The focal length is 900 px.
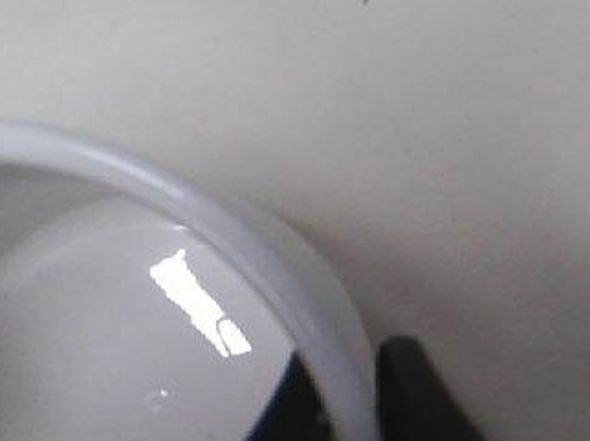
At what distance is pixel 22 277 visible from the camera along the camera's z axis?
0.18 metres

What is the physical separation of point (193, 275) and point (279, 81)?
5.1cm

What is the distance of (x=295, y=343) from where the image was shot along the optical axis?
103 mm

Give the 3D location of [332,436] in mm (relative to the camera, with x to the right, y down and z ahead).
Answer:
(4, 22, 92)

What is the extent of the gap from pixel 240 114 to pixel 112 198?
38 mm

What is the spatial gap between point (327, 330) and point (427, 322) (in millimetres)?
104

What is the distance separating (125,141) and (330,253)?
0.05 m

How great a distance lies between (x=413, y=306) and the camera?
0.20 m

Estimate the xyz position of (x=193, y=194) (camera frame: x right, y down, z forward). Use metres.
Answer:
(-0.012, -0.003, 0.107)

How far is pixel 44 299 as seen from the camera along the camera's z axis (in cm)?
17.9

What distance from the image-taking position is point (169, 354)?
180mm

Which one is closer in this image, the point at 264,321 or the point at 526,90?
the point at 264,321

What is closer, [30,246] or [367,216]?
[30,246]

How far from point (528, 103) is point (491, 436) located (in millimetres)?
77

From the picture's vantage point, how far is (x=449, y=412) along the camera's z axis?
9.4cm

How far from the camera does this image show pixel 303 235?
0.20m

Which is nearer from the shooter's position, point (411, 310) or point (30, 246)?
point (30, 246)

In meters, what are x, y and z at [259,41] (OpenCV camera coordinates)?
(-0.008, -0.041, 0.202)

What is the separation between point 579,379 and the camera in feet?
0.68

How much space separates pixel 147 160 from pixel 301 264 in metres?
0.04

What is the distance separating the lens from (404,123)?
8.08 inches
